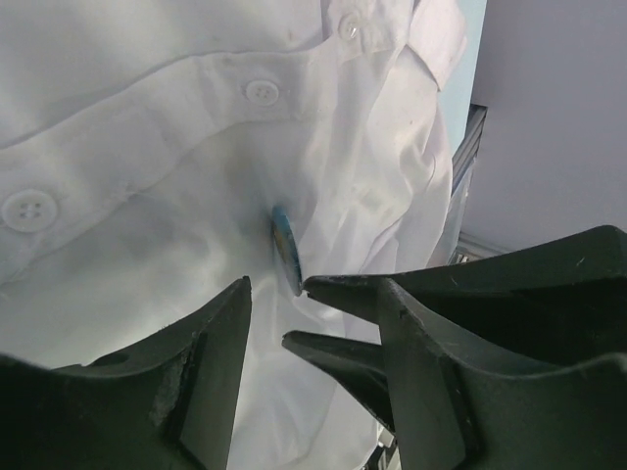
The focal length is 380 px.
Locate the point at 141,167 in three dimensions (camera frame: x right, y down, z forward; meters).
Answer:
(-0.054, -0.021, 0.117)

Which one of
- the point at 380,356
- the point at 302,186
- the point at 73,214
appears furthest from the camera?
the point at 302,186

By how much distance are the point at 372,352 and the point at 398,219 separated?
0.20m

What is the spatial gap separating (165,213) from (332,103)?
9.9 cm

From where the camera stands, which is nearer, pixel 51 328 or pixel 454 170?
pixel 51 328

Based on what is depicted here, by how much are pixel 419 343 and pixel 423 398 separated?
0.039 ft

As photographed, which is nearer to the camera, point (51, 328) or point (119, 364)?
point (119, 364)

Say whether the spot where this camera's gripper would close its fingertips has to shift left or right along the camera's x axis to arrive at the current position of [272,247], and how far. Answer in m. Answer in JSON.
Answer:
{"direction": "left", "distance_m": 0.020}

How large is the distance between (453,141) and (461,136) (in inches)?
1.77

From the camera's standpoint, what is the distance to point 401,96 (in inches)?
10.21

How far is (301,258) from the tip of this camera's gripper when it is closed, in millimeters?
57

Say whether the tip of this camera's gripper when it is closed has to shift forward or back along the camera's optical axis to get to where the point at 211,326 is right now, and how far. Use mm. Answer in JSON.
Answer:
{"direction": "back", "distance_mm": 55}

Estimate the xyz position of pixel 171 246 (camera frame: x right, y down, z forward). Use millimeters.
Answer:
(-53, 3, 139)

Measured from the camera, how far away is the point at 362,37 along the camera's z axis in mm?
191

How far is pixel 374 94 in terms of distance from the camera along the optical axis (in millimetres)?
215

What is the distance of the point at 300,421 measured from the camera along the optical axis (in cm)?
25.6

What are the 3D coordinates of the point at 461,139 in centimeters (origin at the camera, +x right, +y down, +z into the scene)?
(18.7, -12.7, 49.1)

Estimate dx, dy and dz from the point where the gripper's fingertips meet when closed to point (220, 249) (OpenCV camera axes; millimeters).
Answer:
(-39, -13, 14)

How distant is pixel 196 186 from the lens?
0.455 ft

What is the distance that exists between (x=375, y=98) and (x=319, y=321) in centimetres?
14.0

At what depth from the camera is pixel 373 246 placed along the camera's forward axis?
308 mm

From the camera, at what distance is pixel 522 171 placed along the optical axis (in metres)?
0.59

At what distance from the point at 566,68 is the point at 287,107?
1.523 feet

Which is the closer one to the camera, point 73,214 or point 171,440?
point 171,440

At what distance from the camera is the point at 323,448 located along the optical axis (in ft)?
0.83

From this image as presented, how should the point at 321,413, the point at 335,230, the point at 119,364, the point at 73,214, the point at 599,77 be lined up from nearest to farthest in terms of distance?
the point at 119,364, the point at 73,214, the point at 335,230, the point at 321,413, the point at 599,77

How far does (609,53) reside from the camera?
431 millimetres
